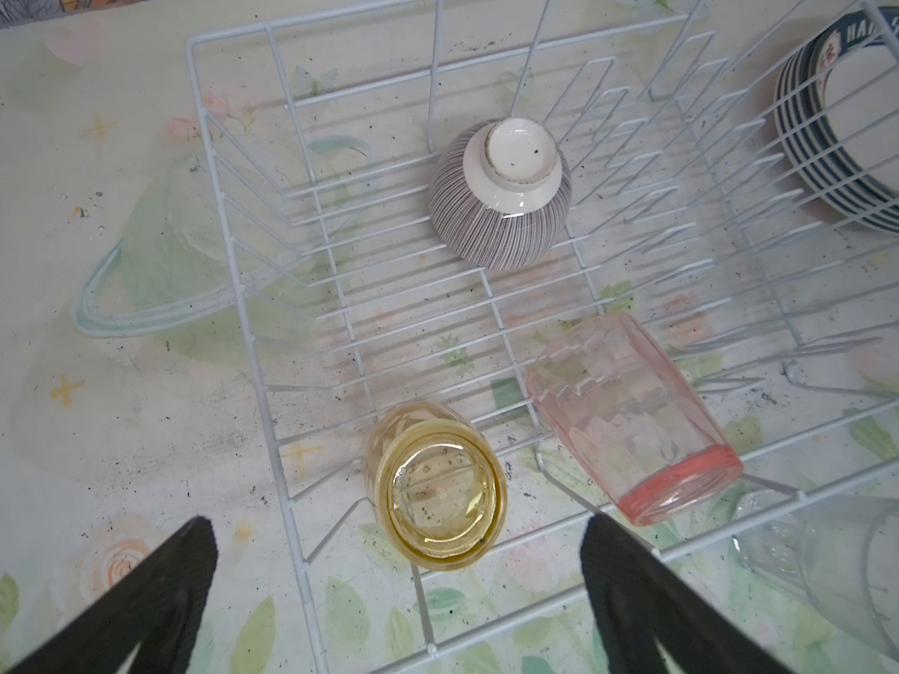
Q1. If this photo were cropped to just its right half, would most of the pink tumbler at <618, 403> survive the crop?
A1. yes

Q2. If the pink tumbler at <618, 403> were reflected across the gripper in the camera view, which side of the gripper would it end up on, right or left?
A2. left

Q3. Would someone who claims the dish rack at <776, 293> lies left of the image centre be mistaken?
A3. yes

